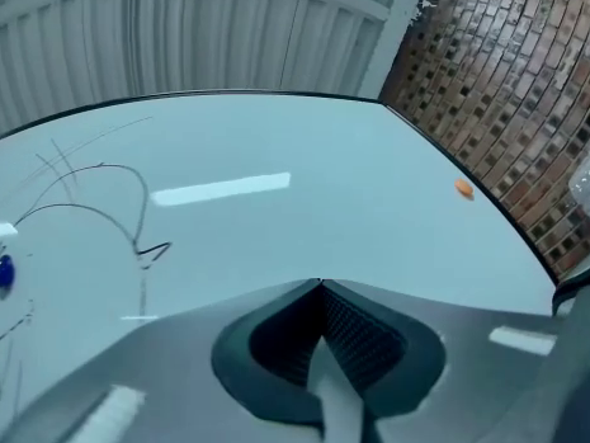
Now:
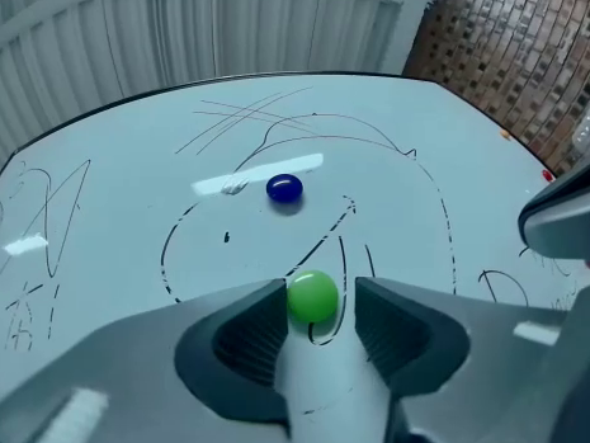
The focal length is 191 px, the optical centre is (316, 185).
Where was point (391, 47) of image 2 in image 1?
[370, 67]
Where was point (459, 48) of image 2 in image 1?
[441, 70]
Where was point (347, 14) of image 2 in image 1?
[326, 31]
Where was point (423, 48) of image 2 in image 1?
[402, 69]
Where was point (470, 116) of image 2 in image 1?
[406, 157]
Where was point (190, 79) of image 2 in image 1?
[159, 89]
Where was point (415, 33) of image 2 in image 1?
[395, 53]
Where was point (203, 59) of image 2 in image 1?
[172, 68]
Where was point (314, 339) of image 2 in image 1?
out of view
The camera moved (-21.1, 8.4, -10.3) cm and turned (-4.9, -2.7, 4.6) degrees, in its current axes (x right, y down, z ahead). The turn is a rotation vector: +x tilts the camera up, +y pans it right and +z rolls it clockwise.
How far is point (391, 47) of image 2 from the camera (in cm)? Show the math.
Match in image 1: (370, 67)
Lens distortion: too large to triangulate
Estimated depth ≈ 129.1 cm
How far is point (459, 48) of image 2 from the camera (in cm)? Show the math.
Match in image 1: (441, 70)
Lens distortion: too large to triangulate
Estimated depth ≈ 83.1 cm
